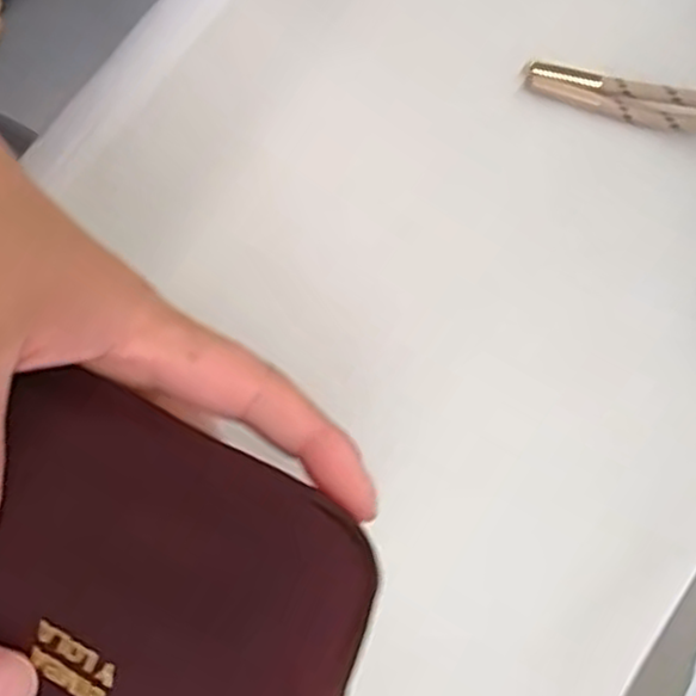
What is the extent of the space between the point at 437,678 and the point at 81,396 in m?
0.169

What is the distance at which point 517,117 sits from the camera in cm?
29.2

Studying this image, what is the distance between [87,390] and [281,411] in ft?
0.157

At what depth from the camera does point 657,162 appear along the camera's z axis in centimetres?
28.6

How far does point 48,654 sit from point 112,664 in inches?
0.64

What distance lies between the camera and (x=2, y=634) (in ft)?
0.604

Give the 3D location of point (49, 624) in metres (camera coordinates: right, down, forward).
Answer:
(-0.068, 0.063, 0.183)

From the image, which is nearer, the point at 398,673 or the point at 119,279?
the point at 119,279

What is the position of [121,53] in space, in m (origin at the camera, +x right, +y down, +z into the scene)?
(-0.086, -0.111, 0.308)

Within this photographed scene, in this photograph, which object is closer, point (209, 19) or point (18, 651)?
point (18, 651)

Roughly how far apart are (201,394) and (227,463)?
0.018m

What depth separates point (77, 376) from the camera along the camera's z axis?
0.653 feet

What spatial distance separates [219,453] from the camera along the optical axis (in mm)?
203

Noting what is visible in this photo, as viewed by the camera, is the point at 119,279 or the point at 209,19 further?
the point at 209,19

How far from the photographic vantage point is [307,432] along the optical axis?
0.667ft

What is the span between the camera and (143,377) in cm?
20.1

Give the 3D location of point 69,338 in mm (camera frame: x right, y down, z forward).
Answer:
(-66, -2, 192)

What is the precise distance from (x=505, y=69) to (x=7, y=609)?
232 millimetres

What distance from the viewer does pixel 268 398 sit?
20.1cm

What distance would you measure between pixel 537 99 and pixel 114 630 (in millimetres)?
218

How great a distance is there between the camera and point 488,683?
0.285 meters
